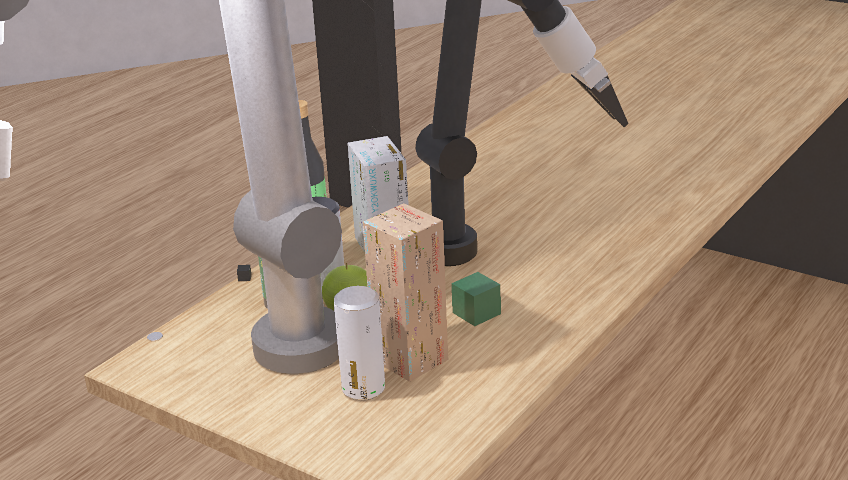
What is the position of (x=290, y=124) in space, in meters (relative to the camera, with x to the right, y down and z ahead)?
(-0.153, -0.132, 1.355)

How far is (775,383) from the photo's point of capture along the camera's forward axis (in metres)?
2.644

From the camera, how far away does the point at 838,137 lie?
285.9 centimetres

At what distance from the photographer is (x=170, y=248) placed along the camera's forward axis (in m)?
3.334

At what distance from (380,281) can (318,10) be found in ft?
6.448

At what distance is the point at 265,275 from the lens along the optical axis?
1463 millimetres

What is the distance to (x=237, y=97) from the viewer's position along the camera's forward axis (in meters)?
1.345

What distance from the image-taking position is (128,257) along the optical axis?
329.7 cm

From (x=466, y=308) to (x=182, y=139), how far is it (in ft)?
8.695

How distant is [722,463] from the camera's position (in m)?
2.408

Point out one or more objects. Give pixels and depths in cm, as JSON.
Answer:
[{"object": "can", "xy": [359, 342], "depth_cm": 138.4}]

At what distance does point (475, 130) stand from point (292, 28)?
2.843 meters

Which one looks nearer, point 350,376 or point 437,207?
point 350,376

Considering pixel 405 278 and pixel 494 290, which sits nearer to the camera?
pixel 405 278

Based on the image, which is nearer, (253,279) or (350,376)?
(350,376)

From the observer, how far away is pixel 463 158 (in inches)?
64.66

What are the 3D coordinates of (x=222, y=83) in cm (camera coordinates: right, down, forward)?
(-76.4, -59.4, 449.7)

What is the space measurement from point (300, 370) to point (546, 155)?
73.7 centimetres
